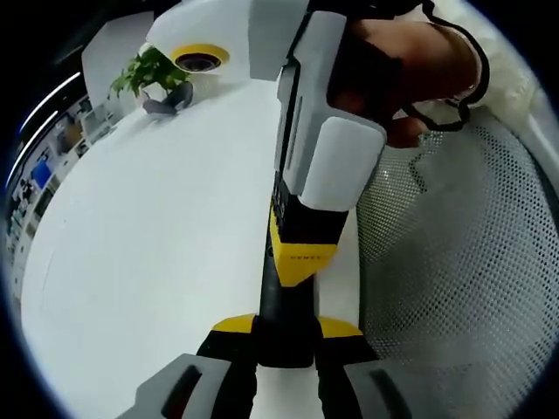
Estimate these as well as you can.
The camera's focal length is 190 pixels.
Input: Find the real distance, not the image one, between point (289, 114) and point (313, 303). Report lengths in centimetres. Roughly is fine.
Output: They're about 11 centimetres apart.
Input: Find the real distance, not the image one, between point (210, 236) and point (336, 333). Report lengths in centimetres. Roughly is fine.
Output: They're about 14 centimetres apart.
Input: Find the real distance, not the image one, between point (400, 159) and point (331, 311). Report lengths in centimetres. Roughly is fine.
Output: They're about 17 centimetres apart.
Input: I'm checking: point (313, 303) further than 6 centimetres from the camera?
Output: yes
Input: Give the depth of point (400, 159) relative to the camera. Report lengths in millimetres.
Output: Roughly 165 millimetres.
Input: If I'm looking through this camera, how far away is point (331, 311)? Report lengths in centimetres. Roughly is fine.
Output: I'd estimate 13 centimetres.
